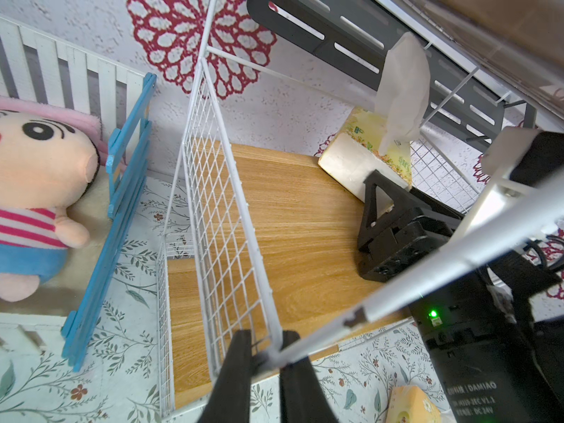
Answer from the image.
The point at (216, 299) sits 13.6cm from the camera.
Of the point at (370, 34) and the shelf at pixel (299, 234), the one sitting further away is the point at (370, 34).
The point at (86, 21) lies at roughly 30.6cm from the camera.
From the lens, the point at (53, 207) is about 23.5cm away.
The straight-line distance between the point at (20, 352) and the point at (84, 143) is 22.8cm.
